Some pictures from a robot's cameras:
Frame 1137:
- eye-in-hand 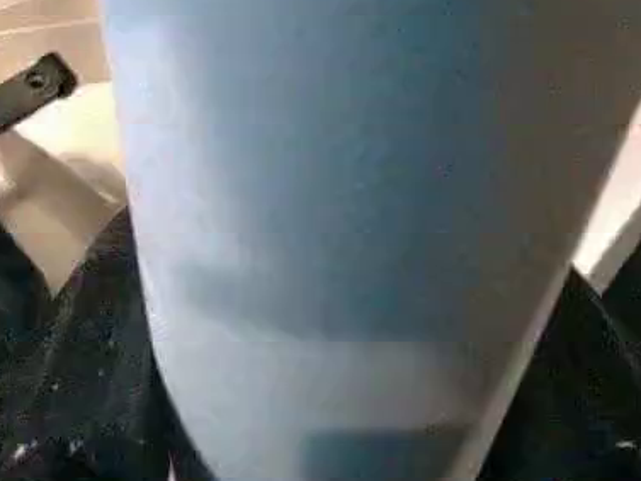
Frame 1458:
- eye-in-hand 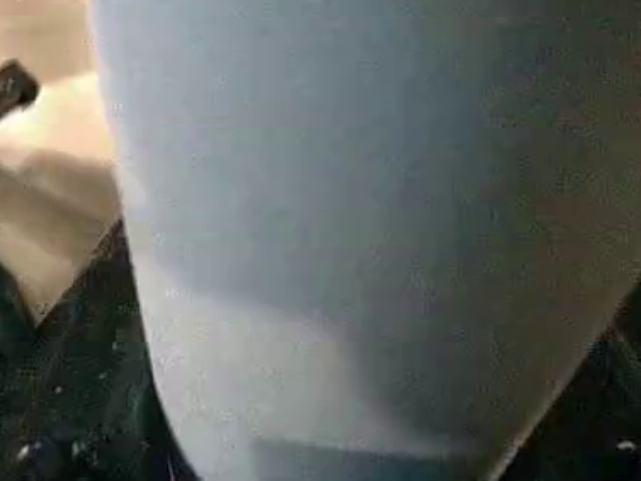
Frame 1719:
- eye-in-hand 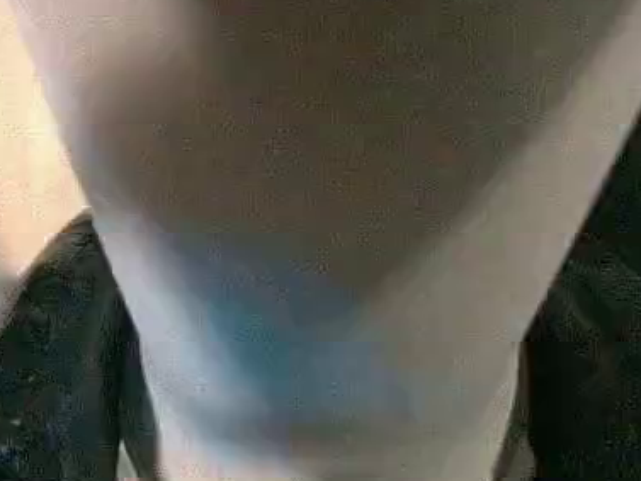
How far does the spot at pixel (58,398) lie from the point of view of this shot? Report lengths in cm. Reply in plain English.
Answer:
From the lens, the spot at pixel (58,398) is about 6.5 centimetres away.
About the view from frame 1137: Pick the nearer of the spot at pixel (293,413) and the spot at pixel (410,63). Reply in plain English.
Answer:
Measured from the camera, the closer of the spot at pixel (293,413) and the spot at pixel (410,63) is the spot at pixel (410,63).
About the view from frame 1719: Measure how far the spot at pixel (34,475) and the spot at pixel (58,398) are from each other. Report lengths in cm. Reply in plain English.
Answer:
The segment joining the spot at pixel (34,475) and the spot at pixel (58,398) has a length of 0.7 centimetres.
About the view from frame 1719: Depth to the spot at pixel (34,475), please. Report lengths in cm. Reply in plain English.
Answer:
The camera depth at the spot at pixel (34,475) is 6.1 centimetres.
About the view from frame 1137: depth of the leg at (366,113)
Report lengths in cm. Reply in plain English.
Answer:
The distance from the camera to the leg at (366,113) is 4.6 centimetres.
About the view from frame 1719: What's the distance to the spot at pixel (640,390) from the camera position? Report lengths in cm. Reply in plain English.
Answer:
The spot at pixel (640,390) sits 7.2 centimetres from the camera.
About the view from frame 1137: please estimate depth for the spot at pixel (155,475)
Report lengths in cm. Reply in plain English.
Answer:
In camera coordinates, the spot at pixel (155,475) has a depth of 7.1 centimetres.
